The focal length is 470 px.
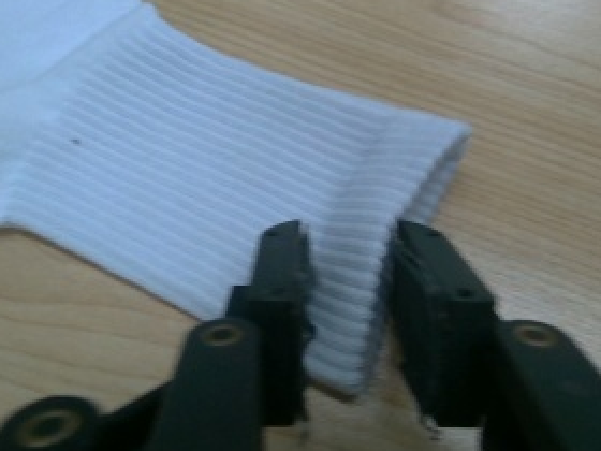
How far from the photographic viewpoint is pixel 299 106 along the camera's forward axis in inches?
5.17

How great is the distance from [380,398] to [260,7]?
0.12m

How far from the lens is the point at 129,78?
5.44 inches

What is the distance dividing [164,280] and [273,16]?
0.09m

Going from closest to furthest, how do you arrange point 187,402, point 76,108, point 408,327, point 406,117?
point 187,402 < point 408,327 < point 406,117 < point 76,108

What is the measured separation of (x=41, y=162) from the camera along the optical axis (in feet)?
0.42

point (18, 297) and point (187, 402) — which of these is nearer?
point (187, 402)

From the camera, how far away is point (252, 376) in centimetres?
6.0

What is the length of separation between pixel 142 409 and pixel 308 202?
0.06 m

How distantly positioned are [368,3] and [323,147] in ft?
0.19

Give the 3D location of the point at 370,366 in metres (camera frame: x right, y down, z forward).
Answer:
(0.014, 0.028, 0.093)

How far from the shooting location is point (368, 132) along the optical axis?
0.12 metres

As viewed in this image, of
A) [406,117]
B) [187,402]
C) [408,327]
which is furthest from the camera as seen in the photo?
[406,117]

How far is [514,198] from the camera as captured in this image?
0.12 m

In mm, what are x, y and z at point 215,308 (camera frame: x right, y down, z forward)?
(-20, 20, 110)

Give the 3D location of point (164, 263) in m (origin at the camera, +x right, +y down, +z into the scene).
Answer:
(-0.034, 0.010, 0.118)

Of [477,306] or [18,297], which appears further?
[18,297]

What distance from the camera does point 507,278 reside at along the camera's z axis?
0.12 meters

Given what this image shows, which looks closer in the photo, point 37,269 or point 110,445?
point 110,445

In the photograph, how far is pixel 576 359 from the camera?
6.3cm

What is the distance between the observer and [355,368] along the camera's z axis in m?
0.09

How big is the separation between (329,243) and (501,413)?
45 mm
